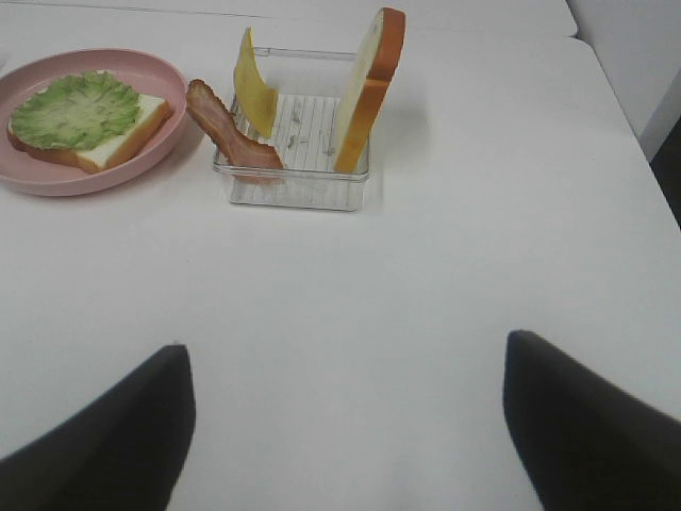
Between the spot at pixel column 185, row 151 and the spot at pixel column 368, row 477, what's the distance (cm)? No need to be exact. Say it as you would aloud. thirty-four centimetres
which is nearer, the spot at pixel column 549, row 363 or the spot at pixel column 479, row 236 the spot at pixel column 549, row 363
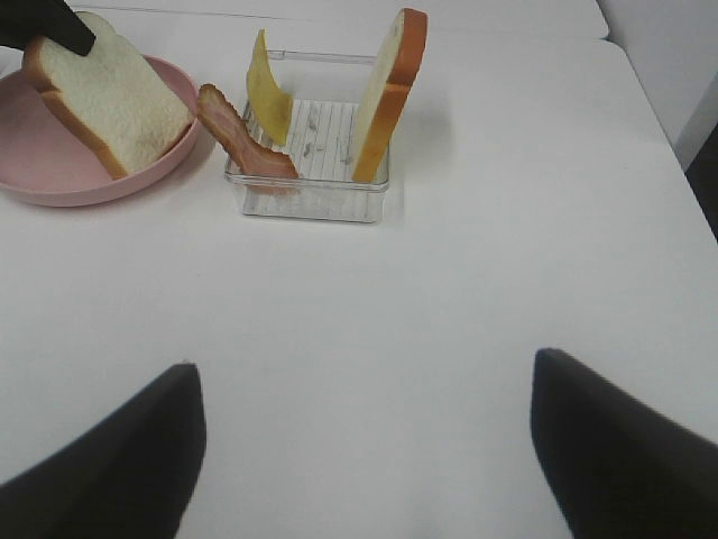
Between the spot at pixel column 316, row 357 and the spot at pixel column 31, row 181, what's the distance (cm)? No need to be exact. Say it as you would aloud. thirty centimetres
which is nearer, the spot at pixel column 268, row 268 or the spot at pixel column 524, row 441 the spot at pixel column 524, row 441
